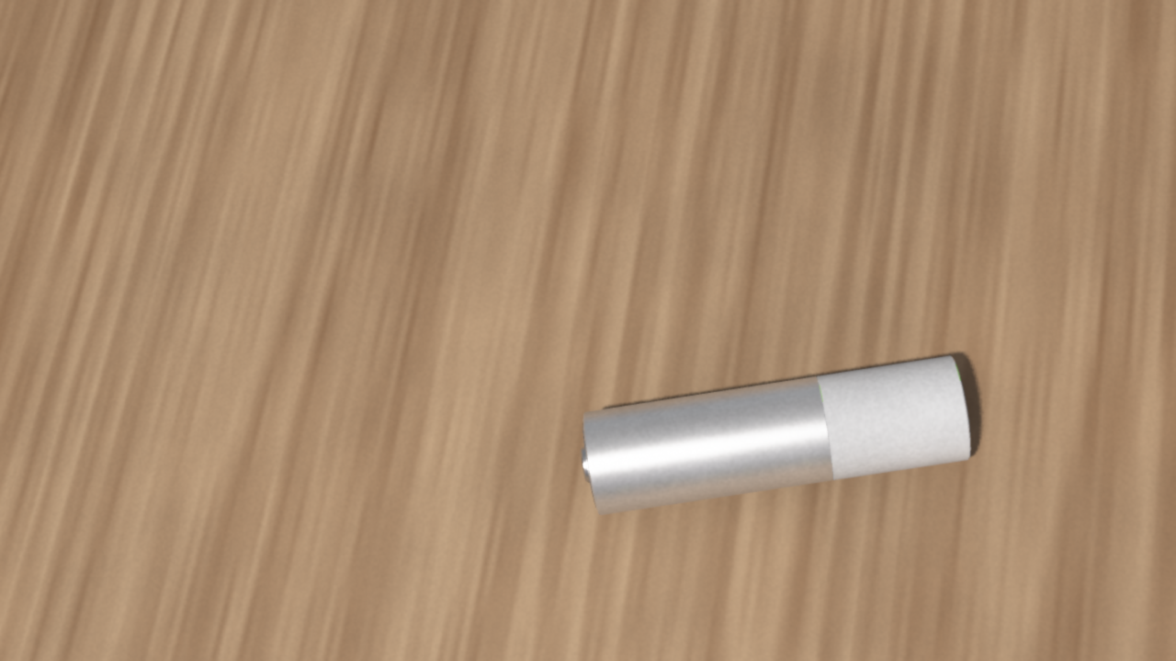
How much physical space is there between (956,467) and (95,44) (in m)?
0.194

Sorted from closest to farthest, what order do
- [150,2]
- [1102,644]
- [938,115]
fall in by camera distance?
[1102,644], [938,115], [150,2]

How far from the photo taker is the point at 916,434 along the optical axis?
1.006 feet

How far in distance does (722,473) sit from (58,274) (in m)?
0.140

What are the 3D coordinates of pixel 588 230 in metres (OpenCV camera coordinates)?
(0.000, -0.019, 0.346)

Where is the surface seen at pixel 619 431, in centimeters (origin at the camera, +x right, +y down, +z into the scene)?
(0.5, 1.7, 31.2)

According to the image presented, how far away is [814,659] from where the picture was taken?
12.27 inches

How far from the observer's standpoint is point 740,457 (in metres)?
0.309

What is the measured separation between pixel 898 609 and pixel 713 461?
4.1 cm

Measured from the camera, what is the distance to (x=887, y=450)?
308 millimetres

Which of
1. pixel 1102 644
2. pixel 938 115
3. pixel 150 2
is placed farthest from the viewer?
pixel 150 2

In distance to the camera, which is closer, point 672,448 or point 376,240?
point 672,448

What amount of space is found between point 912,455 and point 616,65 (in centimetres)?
10.1

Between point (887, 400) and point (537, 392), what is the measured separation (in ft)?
0.217

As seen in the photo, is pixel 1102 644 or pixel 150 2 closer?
pixel 1102 644

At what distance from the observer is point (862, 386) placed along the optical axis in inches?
12.19

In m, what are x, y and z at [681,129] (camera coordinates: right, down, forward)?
(0.018, -0.039, 0.351)

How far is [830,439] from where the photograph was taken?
0.307 meters

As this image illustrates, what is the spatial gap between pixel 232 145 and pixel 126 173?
0.022m

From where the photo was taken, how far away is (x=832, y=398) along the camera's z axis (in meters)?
0.309

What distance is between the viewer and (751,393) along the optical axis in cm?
31.3

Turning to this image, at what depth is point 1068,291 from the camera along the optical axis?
32.9 cm
